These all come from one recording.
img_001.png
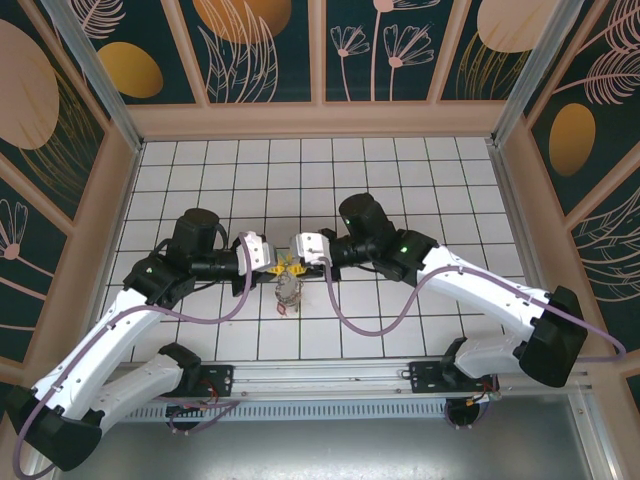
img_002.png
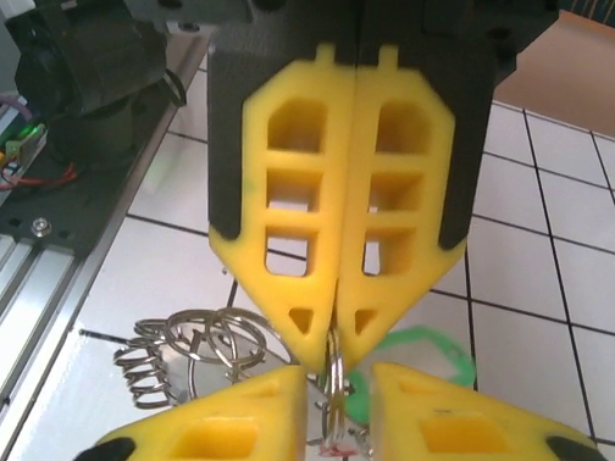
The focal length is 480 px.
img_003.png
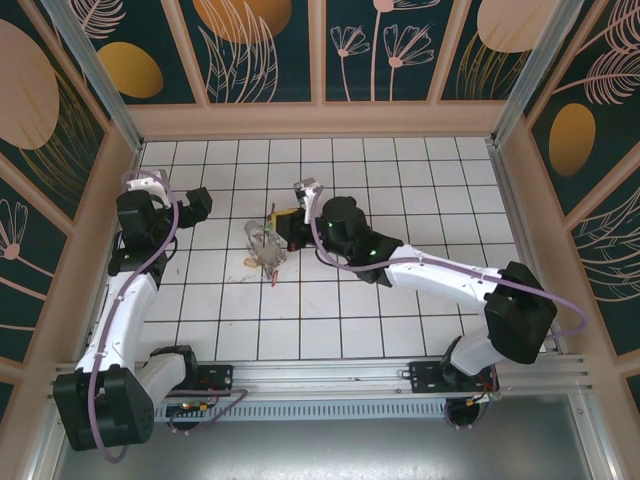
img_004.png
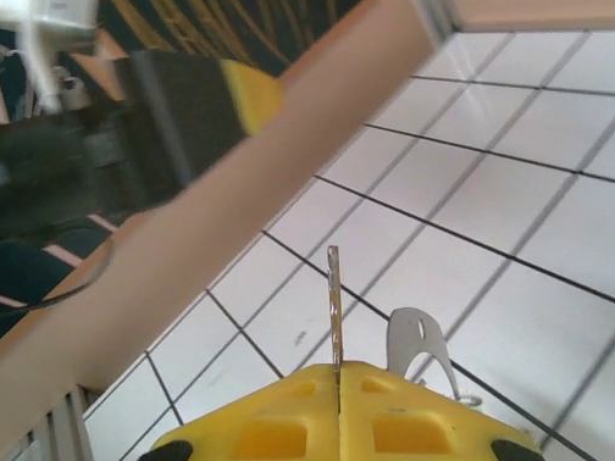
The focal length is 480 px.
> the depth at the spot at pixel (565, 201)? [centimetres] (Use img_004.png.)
Roughly 39.4 centimeters from the viewpoint.
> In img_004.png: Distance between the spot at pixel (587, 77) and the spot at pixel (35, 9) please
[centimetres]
Just about 48.5 centimeters.
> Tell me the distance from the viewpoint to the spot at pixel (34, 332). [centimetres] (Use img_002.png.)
I'd estimate 32.6 centimeters.
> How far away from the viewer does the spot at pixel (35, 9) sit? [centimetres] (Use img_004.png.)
Close to 22.4 centimeters.
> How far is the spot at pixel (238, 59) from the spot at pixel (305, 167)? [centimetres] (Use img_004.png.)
The distance is about 17.1 centimeters.
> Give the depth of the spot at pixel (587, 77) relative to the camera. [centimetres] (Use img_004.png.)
It's about 47.2 centimeters away.
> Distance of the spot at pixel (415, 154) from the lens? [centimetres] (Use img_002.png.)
I'd say 9.6 centimeters.
